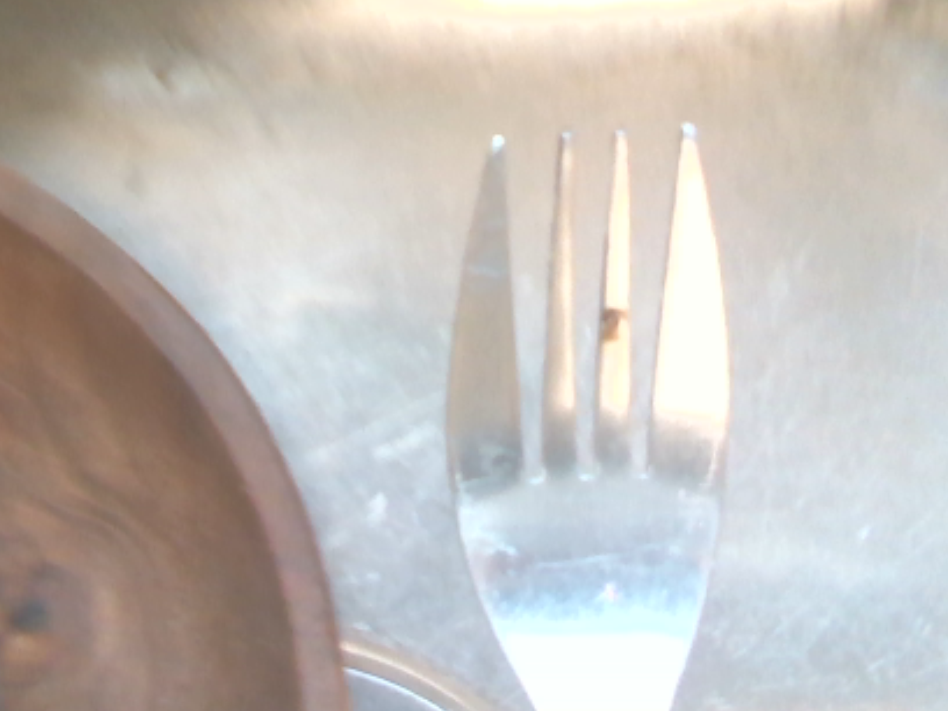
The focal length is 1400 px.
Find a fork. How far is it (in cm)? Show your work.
Location: (589, 542)
Edge pixels: (458, 514), (719, 514)
Size in the image = 719 - 458 = 261 px
Real size ≈ 4.2 cm
Distance from the camera = focal length × real size / size in the image = 1400 × 4.2 / 261 = 22.5 cm
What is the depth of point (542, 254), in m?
0.235
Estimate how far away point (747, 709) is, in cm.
22.7
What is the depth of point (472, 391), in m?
0.234
